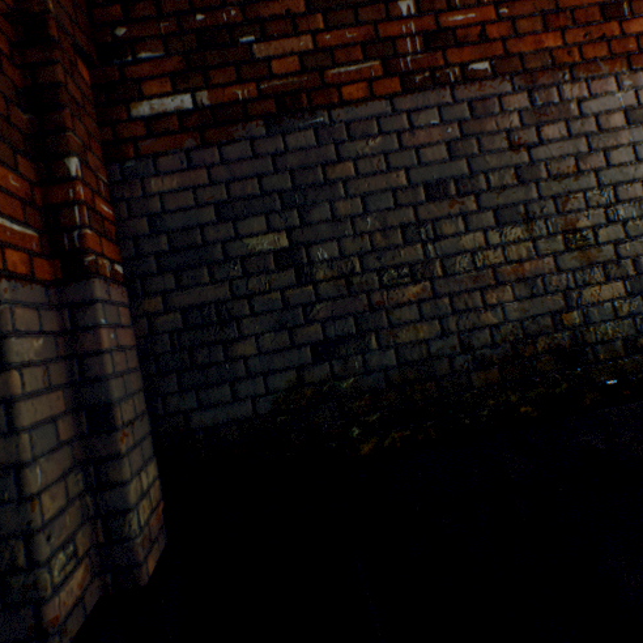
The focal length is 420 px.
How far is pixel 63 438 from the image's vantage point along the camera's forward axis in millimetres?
1357

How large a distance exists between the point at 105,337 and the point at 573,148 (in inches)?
92.1

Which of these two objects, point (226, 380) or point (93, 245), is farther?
point (226, 380)

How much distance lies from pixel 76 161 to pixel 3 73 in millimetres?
363

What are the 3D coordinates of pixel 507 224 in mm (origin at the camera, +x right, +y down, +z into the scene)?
(902, -486, 2105)

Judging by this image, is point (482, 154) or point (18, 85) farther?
point (482, 154)

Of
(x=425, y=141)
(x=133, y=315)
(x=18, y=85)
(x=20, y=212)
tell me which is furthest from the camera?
(x=425, y=141)

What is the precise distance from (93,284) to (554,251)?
6.86 feet

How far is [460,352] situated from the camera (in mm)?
2064

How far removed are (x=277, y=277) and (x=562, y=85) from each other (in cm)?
174

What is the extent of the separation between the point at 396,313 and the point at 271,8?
1593mm

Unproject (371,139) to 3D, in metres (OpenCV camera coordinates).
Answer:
(0.24, -0.90, 2.01)

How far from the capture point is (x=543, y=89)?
2.13m

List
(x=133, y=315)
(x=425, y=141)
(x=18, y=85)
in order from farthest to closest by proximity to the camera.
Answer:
(x=425, y=141) → (x=133, y=315) → (x=18, y=85)

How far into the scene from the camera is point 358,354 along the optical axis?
6.56 feet

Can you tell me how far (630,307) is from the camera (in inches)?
85.8

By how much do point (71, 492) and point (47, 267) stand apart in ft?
2.56

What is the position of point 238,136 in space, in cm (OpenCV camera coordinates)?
(-40, -89, 192)

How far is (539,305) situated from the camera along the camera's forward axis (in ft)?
6.95

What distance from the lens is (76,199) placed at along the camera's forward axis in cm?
145

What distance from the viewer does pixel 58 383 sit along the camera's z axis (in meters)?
1.38

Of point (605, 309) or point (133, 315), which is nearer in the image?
point (133, 315)

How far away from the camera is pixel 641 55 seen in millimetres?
2201
